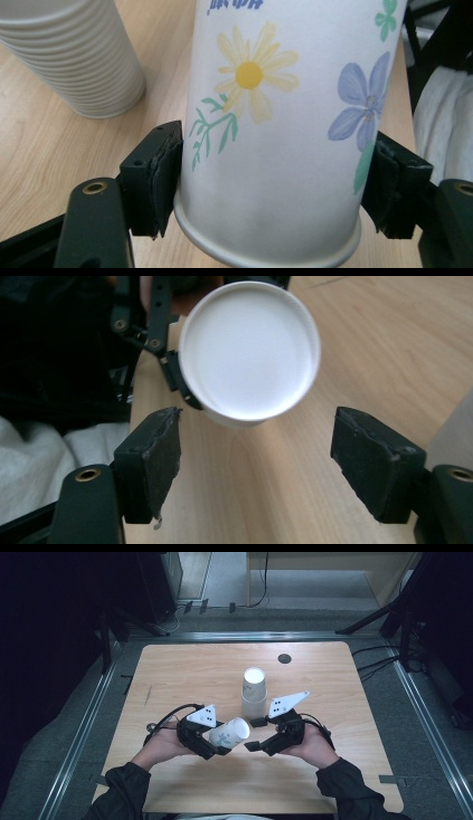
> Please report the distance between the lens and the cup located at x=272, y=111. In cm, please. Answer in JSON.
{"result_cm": 5.8}
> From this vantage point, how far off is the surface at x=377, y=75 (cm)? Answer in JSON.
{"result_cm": 5.9}
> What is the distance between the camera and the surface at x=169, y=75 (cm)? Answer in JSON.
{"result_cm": 24.1}
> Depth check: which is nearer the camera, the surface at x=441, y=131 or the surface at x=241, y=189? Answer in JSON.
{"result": "surface at x=241, y=189"}
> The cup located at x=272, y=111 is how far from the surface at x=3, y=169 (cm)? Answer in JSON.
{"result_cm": 23.7}
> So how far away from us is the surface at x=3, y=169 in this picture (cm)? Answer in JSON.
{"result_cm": 19.1}
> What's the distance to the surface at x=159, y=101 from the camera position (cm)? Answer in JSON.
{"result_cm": 22.7}
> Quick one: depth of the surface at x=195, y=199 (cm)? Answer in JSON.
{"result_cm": 7.4}
